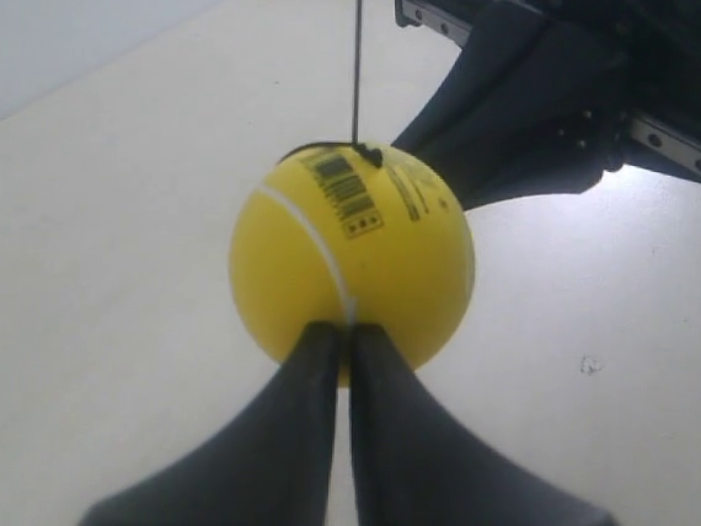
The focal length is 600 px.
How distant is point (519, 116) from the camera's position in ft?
0.56

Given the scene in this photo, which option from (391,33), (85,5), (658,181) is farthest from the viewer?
(391,33)

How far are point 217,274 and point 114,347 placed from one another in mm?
70

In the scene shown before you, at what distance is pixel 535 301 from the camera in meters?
0.34

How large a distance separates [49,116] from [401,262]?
0.49m

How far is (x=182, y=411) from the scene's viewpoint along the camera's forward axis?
293mm

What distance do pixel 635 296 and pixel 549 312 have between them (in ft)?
0.17

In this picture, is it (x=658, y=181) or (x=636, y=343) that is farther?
(x=658, y=181)

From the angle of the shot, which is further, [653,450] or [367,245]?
[653,450]

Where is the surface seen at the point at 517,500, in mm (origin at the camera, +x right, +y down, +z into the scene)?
(18, 26, 68)

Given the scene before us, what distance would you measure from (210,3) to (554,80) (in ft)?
2.12

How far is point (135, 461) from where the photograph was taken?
27.4 cm

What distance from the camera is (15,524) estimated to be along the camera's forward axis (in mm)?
254

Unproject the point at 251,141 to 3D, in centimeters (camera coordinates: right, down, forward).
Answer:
(-8.0, -9.8, 48.7)

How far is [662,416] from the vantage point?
0.29 m

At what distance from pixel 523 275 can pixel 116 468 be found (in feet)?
0.78

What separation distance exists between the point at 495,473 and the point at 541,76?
0.12 metres

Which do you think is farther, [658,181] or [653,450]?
[658,181]

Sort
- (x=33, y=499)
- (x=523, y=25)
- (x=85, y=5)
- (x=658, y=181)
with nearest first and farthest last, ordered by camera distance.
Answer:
(x=523, y=25) → (x=33, y=499) → (x=658, y=181) → (x=85, y=5)

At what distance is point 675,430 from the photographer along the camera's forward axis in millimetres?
280

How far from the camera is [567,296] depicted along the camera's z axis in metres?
0.34

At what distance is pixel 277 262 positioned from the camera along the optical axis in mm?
135

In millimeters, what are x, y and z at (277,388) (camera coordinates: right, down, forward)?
(-12, 21, 102)
